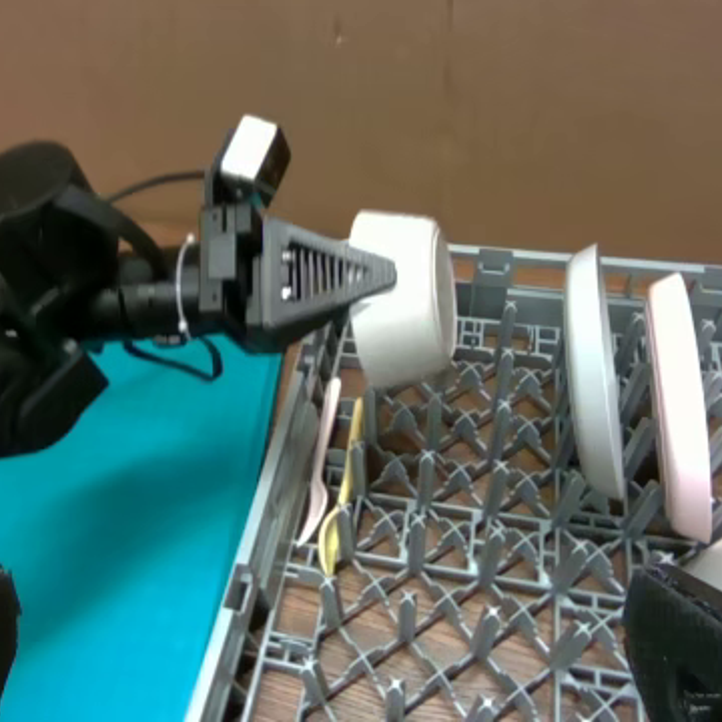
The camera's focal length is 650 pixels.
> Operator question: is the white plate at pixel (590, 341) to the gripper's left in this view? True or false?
false
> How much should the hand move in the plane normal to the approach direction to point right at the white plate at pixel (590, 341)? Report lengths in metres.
Move the gripper 0.162 metres right and 0.082 metres down.
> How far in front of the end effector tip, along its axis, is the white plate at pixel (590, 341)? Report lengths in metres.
Roughly 0.291 metres ahead of the tips.
